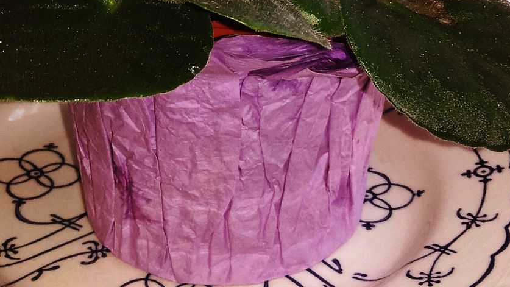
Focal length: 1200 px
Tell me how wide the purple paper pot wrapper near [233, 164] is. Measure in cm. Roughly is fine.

approximately 12 centimeters

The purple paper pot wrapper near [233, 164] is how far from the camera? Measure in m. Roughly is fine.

approximately 0.45 meters

